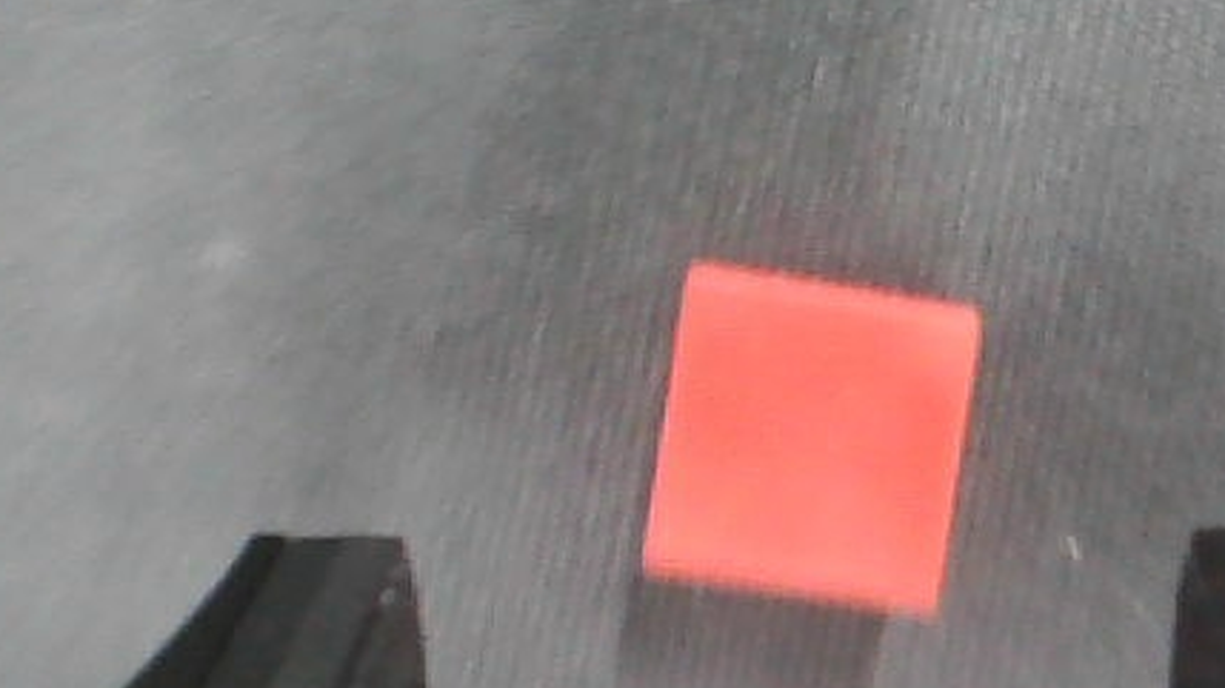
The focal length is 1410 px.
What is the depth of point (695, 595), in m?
0.20
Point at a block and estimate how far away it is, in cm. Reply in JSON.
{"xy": [812, 435], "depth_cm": 16.2}
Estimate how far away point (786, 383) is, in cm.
16.2
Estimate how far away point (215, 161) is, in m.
0.20
